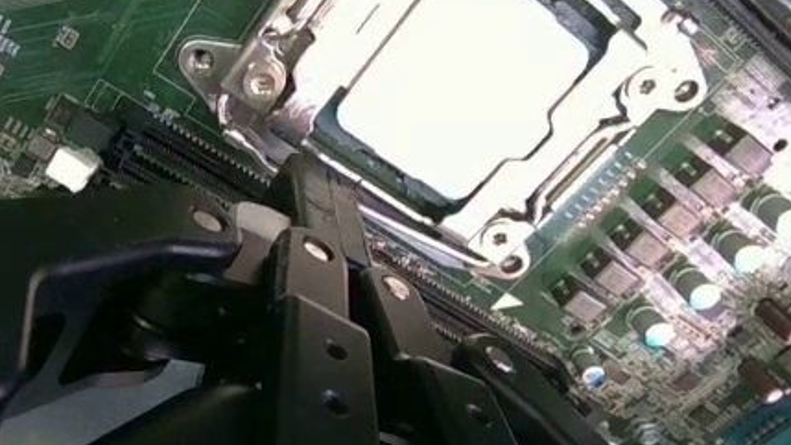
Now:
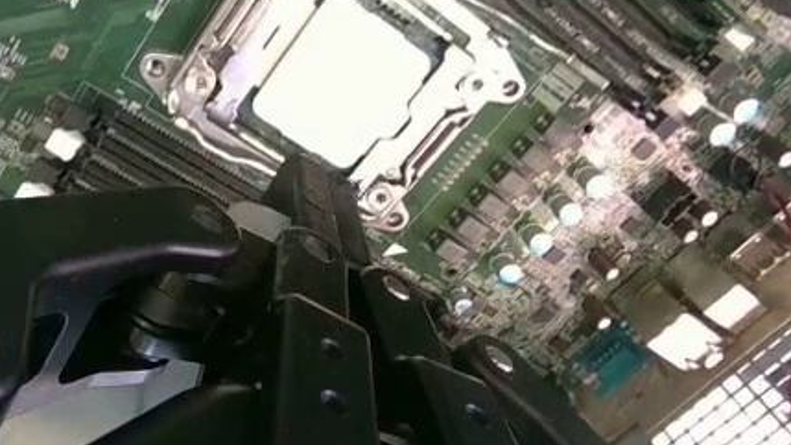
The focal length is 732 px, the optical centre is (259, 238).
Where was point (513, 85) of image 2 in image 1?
[690, 87]
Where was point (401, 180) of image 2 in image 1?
[527, 214]
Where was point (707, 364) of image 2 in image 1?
out of view
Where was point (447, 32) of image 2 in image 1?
[613, 11]
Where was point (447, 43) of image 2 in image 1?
[612, 27]
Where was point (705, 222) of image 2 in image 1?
out of view
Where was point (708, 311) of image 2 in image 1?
out of view
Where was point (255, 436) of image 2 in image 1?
on the gripper
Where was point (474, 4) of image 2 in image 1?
out of view
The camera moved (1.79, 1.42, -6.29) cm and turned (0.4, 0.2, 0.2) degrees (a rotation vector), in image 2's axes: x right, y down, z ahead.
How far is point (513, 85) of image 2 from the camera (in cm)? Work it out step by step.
In image 1: (690, 87)
Lens distortion: small
With the camera's turn undone = (690, 87) rotated by (-0.4, -0.2, -0.2) degrees = (685, 91)
Parallax in x = 685 − 513 = 172 px
Pixels from centre = 685 − 259 = 426 px
Depth = (focal length × move right − pixels from centre × move ahead) ÷ parallax = (732 × 1.79 − 426 × (-6.29)) ÷ 172 = (1310.28 − (-2679.54)) ÷ 172 = 3989.82 ÷ 172 = 23.2 cm
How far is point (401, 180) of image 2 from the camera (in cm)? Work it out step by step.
In image 1: (527, 214)
Lens distortion: small
With the camera's turn undone = (527, 214) rotated by (-0.4, -0.2, -0.2) degrees = (524, 218)
Parallax in x = 524 − 401 = 123 px
Pixels from centre = 524 − 259 = 265 px
Depth = (focal length × move right − pixels from centre × move ahead) ÷ parallax = (732 × 1.79 − 265 × (-6.29)) ÷ 123 = (1310.28 − (-1666.85)) ÷ 123 = 2977.13 ÷ 123 = 24.2 cm
